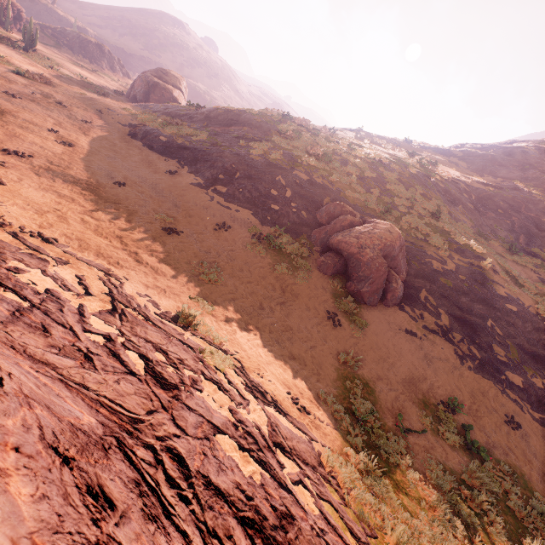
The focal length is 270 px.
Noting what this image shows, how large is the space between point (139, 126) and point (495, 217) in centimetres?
2741

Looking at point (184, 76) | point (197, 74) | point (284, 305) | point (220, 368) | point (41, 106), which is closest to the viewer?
point (220, 368)

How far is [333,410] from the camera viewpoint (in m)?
6.19

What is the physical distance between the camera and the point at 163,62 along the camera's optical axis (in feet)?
228

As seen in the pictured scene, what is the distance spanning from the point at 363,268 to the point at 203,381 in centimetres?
877

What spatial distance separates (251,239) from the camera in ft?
38.5

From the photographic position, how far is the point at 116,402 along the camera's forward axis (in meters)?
2.26

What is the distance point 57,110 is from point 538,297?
2847 cm

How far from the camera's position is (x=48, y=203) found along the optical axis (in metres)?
7.69

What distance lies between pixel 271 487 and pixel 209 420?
0.93 meters

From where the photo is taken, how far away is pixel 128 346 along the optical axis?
3.50 meters

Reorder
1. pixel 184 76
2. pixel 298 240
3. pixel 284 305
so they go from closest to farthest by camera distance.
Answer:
pixel 284 305, pixel 298 240, pixel 184 76

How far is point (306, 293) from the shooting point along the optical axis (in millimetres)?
10469

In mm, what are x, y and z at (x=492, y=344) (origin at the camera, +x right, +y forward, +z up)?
(9214, 11406, -3012)

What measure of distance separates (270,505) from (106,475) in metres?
1.98

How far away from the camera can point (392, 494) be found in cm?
465

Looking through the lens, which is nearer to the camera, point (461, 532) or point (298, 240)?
point (461, 532)

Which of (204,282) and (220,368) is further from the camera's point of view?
(204,282)

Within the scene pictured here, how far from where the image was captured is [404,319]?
11.2 metres

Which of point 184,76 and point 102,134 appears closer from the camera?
point 102,134

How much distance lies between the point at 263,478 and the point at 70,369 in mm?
2147

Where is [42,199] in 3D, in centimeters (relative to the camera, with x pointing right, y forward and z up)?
(-650, 770, 206)

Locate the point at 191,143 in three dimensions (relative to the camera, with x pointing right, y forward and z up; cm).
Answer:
(-524, 1755, 831)
